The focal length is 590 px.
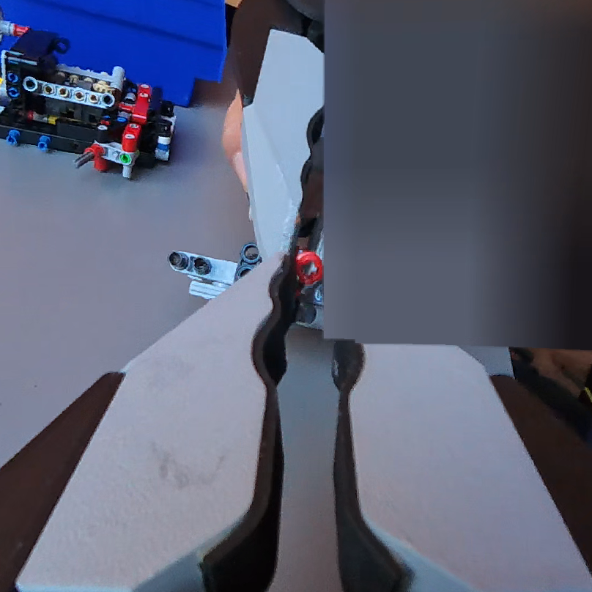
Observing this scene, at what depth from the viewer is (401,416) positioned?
8.6 centimetres

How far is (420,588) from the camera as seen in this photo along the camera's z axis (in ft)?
0.212

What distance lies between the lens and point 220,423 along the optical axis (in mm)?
86

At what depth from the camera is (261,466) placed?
78mm

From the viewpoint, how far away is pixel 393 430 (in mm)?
84

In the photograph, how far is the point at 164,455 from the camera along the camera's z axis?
0.264 feet

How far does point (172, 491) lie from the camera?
75mm

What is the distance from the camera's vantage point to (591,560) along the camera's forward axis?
0.214 ft
